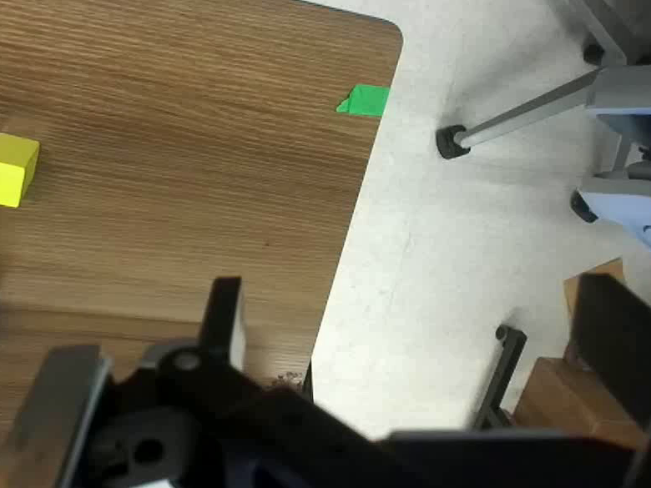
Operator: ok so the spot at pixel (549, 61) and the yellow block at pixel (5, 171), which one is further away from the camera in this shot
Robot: My answer is the spot at pixel (549, 61).
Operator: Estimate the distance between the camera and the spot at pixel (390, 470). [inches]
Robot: Around 3.1 inches.
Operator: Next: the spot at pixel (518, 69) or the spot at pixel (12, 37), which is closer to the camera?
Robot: The nearer one is the spot at pixel (12, 37).
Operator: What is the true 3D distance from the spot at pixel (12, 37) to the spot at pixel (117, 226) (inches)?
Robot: 6.1 inches
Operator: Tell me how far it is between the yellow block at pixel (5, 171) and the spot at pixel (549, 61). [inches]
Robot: Estimated: 45.2 inches.
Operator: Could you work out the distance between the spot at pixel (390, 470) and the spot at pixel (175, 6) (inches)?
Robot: I'd say 16.0 inches.
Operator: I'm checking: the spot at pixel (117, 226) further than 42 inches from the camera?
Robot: no
